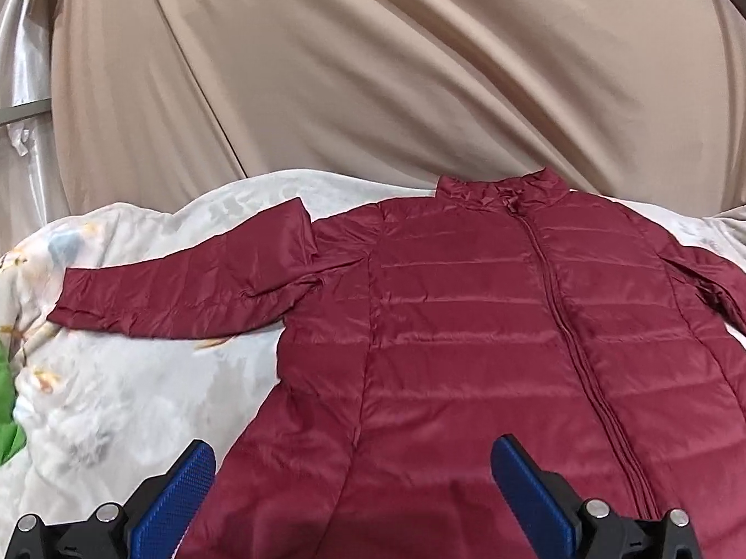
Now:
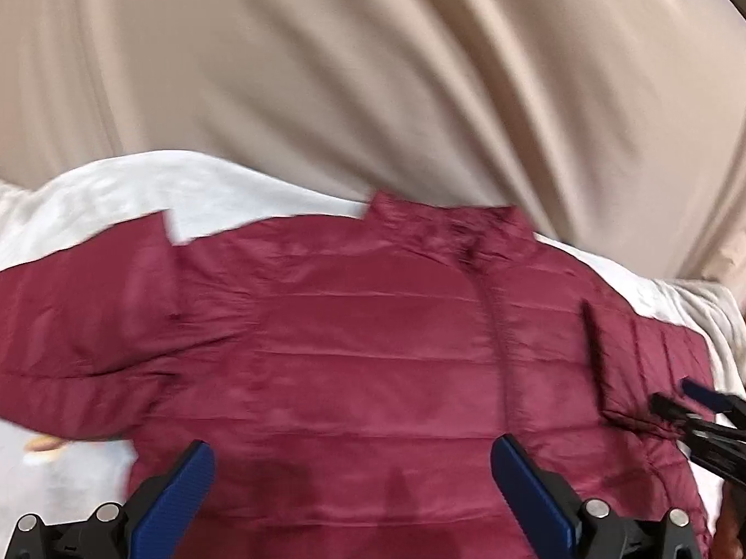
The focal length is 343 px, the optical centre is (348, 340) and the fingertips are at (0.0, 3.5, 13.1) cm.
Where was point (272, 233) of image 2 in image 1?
[373, 211]
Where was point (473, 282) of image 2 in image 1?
[519, 222]
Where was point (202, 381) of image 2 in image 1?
[336, 284]
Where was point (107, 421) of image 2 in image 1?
[267, 315]
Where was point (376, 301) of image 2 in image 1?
[448, 237]
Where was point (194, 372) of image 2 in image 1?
[330, 280]
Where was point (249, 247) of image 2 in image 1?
[358, 220]
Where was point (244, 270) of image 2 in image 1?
[357, 232]
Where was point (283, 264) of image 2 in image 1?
[383, 227]
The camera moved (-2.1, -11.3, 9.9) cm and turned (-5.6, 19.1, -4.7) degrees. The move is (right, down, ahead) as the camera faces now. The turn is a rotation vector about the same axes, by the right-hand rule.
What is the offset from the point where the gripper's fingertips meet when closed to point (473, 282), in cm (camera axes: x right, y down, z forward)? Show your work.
Same point in image 1: (519, 222)
Lens distortion: too large to triangulate
Depth ≈ 27.8 cm
Right of the camera ≈ 10.8 cm
Down from the camera ≈ -5.0 cm
From the fingertips = (right, down, depth) - fingertips = (10.8, -5.0, 27.8) - (0.0, 3.5, 13.1) = (10.8, -8.5, 14.7) cm
Between the fingers? no
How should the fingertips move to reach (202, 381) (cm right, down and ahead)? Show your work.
Same point in image 1: (336, 284)
Lens distortion: small
Without the rotation = (336, 284) rotated by (5.6, -19.1, 4.7) degrees = (221, 238)
Shift in y = 238 - 381 = -143 px
Pixels from centre = 238 - 340 = -102 px
Depth = (focal length × move down - pixels from centre × move ahead) / shift = (343 × (-11.3) - (-102) × 9.9) / (-143) = (-3875.9 - (-1009.8)) / (-143) = -2866.1 / (-143) = 20.0 cm
Right of the camera ≈ -9.2 cm
Down from the camera ≈ 2.6 cm
From the fingertips = (right, down, depth) - fingertips = (-9.2, 2.6, 20.0) - (0.0, 3.5, 13.1) = (-9.2, -0.9, 6.9) cm
Between the fingers? no
